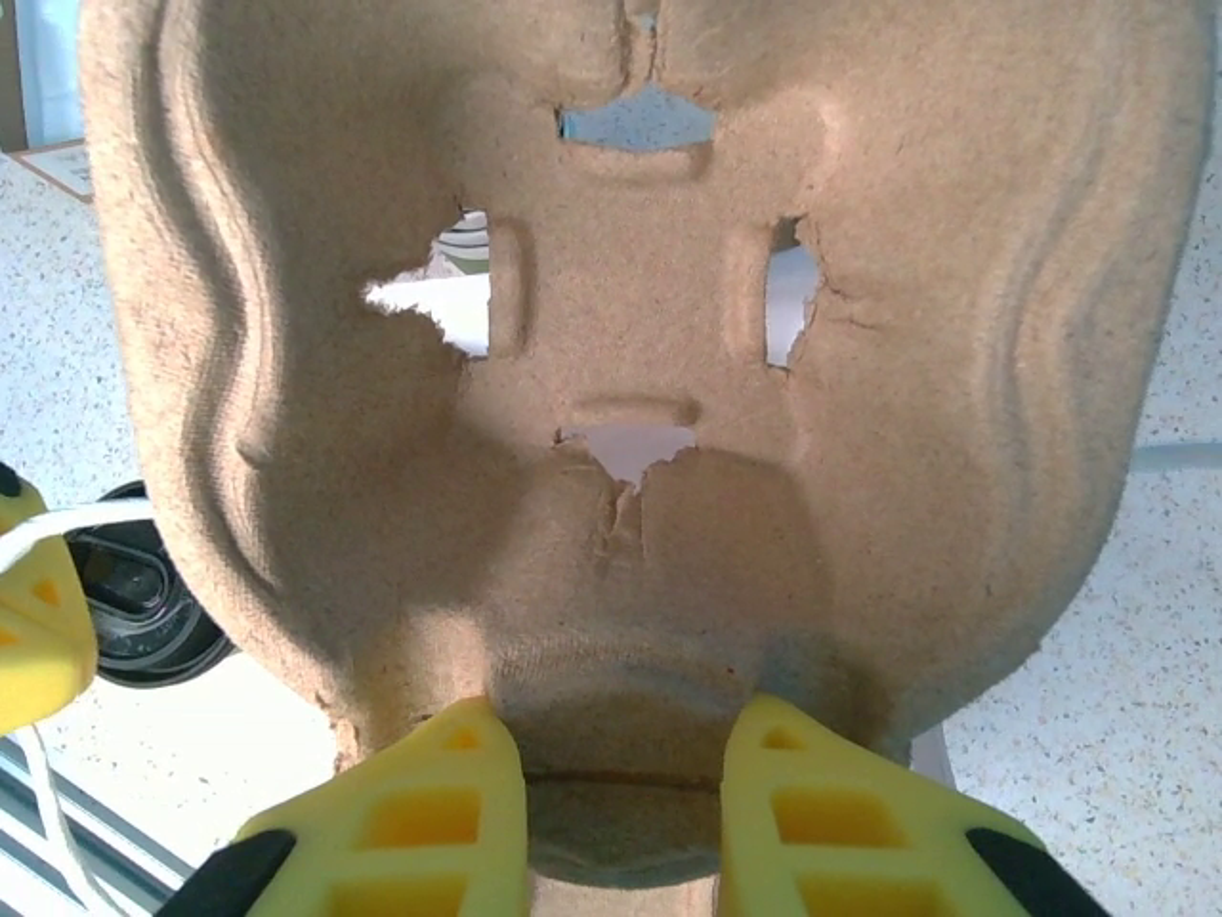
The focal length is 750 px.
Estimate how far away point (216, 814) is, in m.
0.409
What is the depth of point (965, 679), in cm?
8.5
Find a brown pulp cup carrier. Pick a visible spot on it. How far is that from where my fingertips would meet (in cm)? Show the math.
Where the fingertips would meet: pixel (624, 744), depth ≈ 9.3 cm
Brown pulp cup carrier: pixel (631, 287), depth ≈ 10.4 cm
Ahead = object depth - fingertip depth = 10.4 - 9.3 = 1.1 cm
Right of the fingertips ≈ 0.1 cm
Down from the fingertips ≈ -6.0 cm
Total distance = √(ahead² + right² + down²) = √(1.1² + 0.1² + (-6.0)²) = 6.1 cm
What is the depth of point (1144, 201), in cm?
6.9
